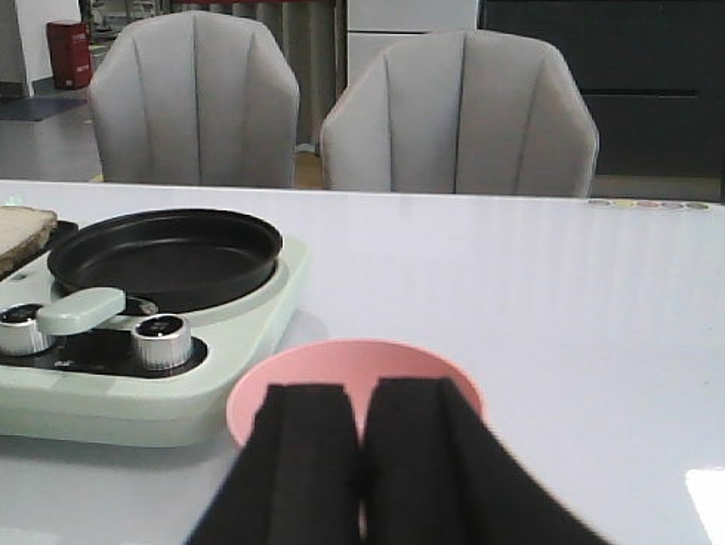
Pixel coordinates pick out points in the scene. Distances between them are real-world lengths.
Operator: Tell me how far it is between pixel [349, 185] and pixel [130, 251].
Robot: 30 in
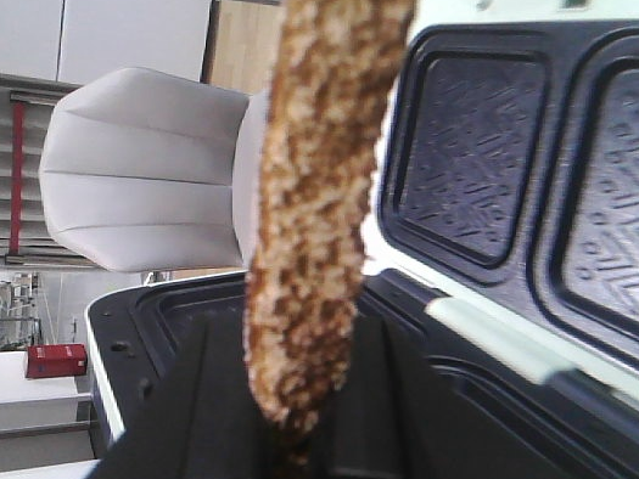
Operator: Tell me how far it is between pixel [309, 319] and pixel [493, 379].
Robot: 8 in
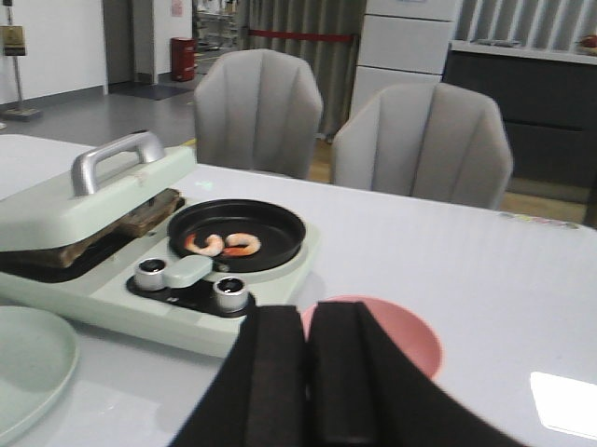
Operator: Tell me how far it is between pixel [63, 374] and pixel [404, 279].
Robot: 16 in
